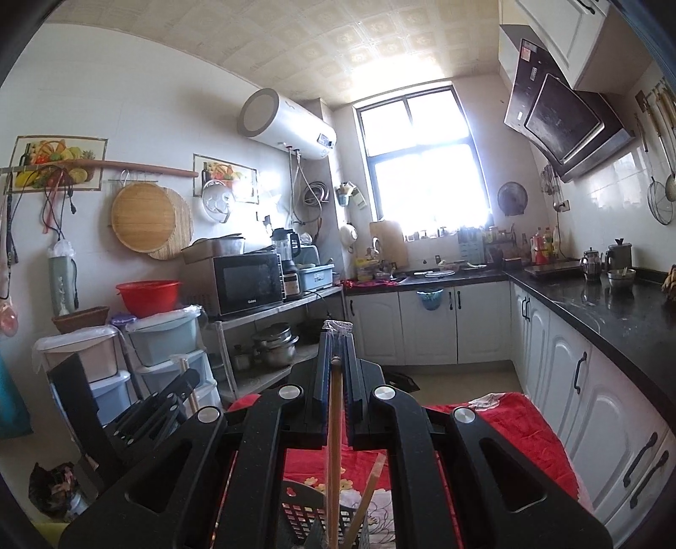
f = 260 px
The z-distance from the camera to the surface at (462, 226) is 2.08m.
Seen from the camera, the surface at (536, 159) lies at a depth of 1.59m.
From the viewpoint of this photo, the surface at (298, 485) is 0.22m away.
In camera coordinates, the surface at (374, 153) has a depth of 2.50m.
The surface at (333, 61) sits 1.65m from the camera.
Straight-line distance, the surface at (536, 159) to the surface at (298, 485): 2.61m.
